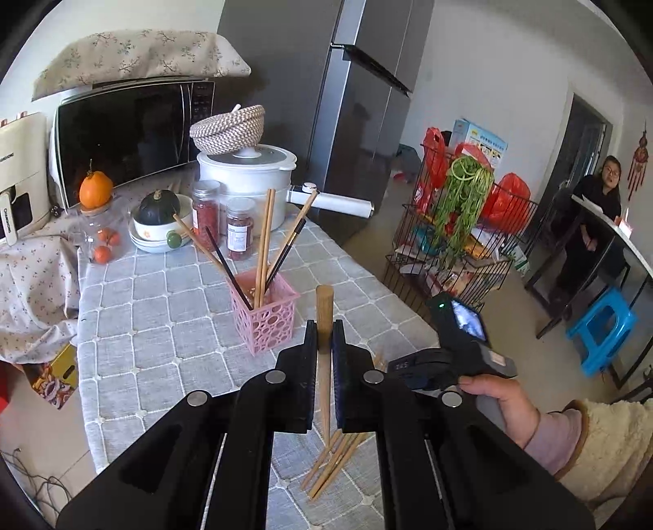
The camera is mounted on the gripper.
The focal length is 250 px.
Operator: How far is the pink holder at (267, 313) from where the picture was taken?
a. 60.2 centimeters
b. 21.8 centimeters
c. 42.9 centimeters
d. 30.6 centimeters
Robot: d
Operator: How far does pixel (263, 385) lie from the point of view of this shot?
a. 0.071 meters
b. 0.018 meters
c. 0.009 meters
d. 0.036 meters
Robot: a
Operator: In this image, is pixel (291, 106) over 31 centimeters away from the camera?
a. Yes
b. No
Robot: a
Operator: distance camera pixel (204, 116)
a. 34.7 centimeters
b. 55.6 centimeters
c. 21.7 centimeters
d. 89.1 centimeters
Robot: b
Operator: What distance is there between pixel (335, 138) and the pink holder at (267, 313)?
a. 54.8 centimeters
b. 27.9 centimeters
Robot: a
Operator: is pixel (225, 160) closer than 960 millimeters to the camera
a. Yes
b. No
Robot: a
